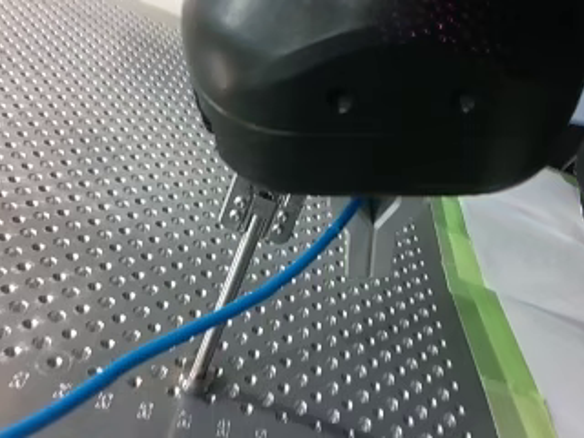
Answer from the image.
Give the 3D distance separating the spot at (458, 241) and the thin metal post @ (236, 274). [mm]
349 millimetres
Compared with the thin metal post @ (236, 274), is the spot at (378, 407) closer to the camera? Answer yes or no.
No
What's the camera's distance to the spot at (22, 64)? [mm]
535 millimetres
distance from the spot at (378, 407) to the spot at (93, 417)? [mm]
160 millimetres
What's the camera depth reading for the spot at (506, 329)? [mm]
448 millimetres
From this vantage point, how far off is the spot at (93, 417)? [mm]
266 millimetres
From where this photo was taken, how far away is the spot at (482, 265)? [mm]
530 millimetres
